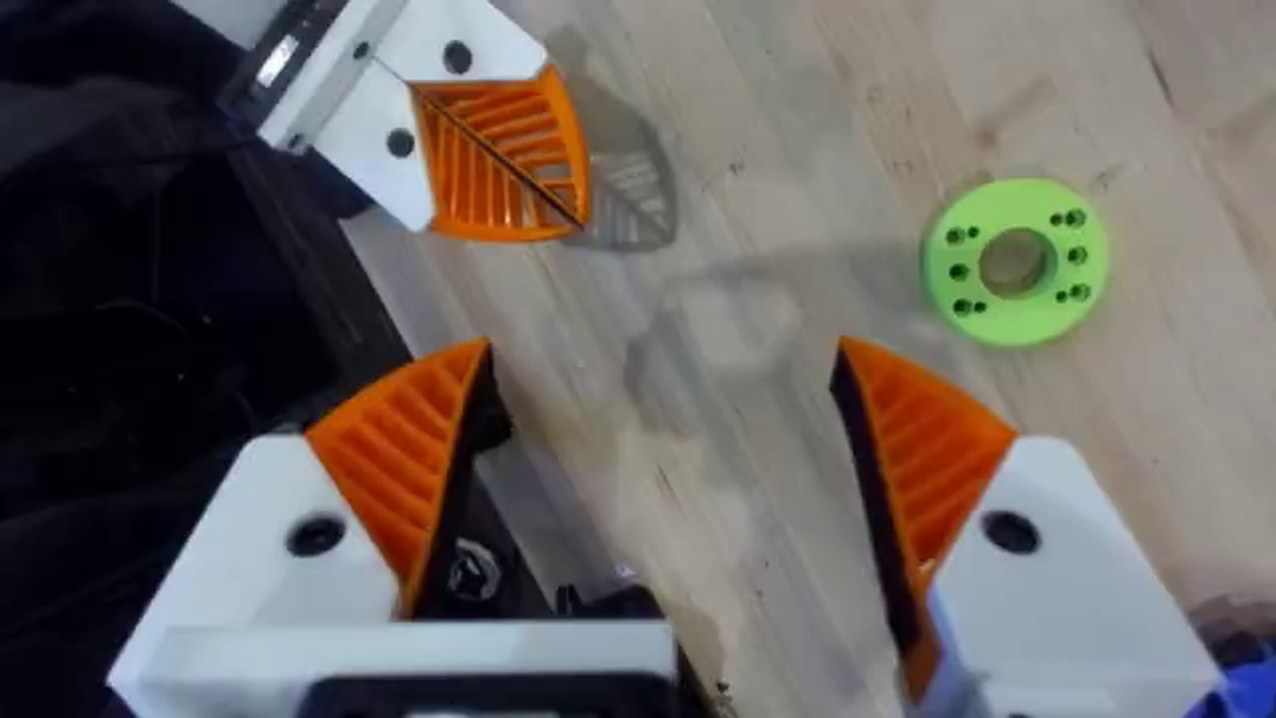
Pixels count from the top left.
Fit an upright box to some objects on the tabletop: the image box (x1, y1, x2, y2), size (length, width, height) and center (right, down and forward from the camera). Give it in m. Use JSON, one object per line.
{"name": "green plastic ring", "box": [921, 178, 1109, 347], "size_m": [0.087, 0.084, 0.020], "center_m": [0.197, -0.051, 0.386]}

